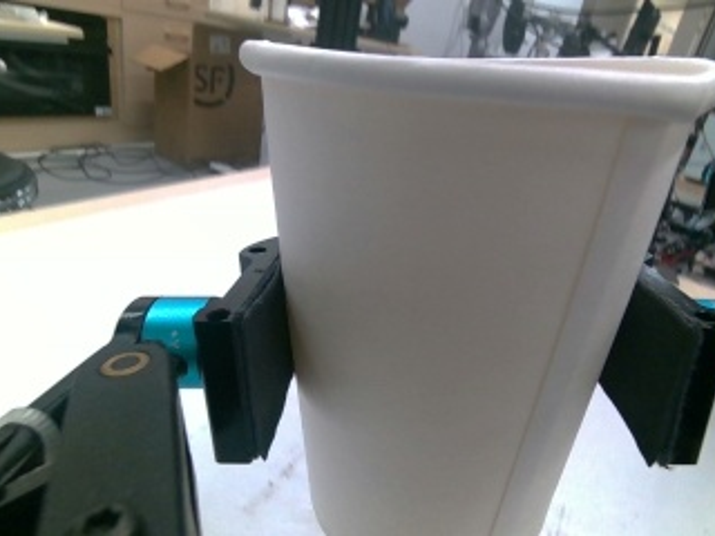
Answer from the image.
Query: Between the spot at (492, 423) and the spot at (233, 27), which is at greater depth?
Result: The spot at (233, 27)
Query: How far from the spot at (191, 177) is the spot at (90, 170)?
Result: 1.3 ft
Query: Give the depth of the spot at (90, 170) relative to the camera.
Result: 7.2 ft
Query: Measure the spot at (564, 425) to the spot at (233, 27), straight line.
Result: 8.4 ft
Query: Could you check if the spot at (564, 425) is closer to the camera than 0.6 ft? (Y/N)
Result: Y
